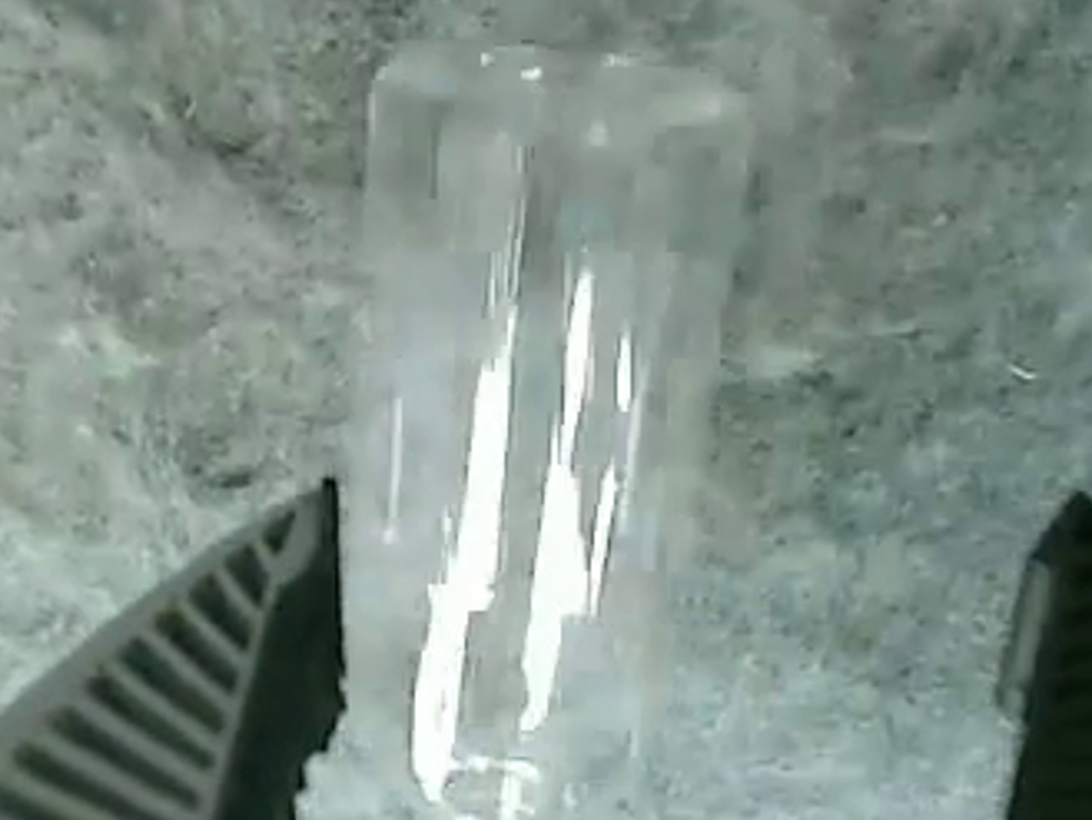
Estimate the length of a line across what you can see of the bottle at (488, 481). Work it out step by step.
Real span ~ 5.0 cm
Edge pixels: (346, 472), (687, 494)
Span in pixels = sqrt((687 - 346)**2 + (494 - 472)**2) = 342 px
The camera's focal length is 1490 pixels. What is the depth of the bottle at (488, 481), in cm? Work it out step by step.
Distance from the camera = focal length * real span / span in pixels = 1490 * 5.0 / 342 = 21.8 cm
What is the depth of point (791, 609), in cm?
22.5
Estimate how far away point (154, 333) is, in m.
0.21
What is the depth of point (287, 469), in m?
0.22
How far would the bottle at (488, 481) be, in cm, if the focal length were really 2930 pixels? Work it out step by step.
Distance from the camera = focal length * real span / span in pixels = 2930 * 5.0 / 342 = 42.8 cm
